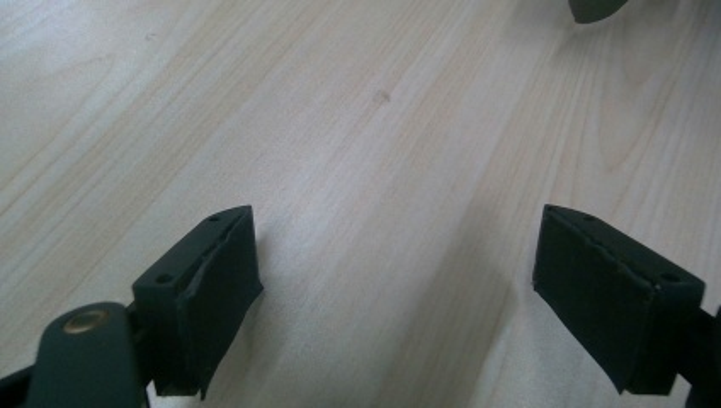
- In three-dimensional space, how far apart are the point at <123, 80> and the point at <597, 189>?
- about 16.7 centimeters
- does the point at <403, 21> sit further than 8 centimeters away from the lens
- yep
- Can you tell me which is farther away, the point at <597, 189> or the point at <427, 300>?
- the point at <597, 189>
- From the camera, how far is the point at <238, 39>?
- about 13.6 centimeters
- At what distance from the camera does the point at <150, 155> appear?
- about 11.5 centimeters
